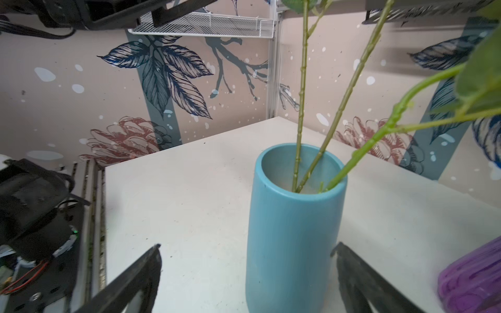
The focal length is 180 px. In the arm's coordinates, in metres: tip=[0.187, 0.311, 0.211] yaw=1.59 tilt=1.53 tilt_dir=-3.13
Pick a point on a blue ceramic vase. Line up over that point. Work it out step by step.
Blue ceramic vase: at (295, 225)
Spot straight below the gripper: below the picture
Gap right in the picture ~ 0.033 m
Gap up in the picture ~ 0.025 m
Picture right, in the arm's axes = (cos(yaw), sin(yaw)) = (cos(1.59), sin(1.59)) = (-0.019, 1.000)
Picture up, in the arm's axes = (-sin(yaw), cos(yaw)) = (-1.000, -0.019)
Move = gap right * picture right + gap up * picture up = 0.033 * (-0.019, 1.000) + 0.025 * (-1.000, -0.019) = (-0.026, 0.033) m
Goal = tip + move = (0.187, 0.311) + (-0.026, 0.033) = (0.161, 0.344) m
Length of the move = sqrt((-0.026)**2 + 0.033**2) = 0.042 m
Lined up before the move (within 0.02 m)? 0.042 >= 0.02, so no
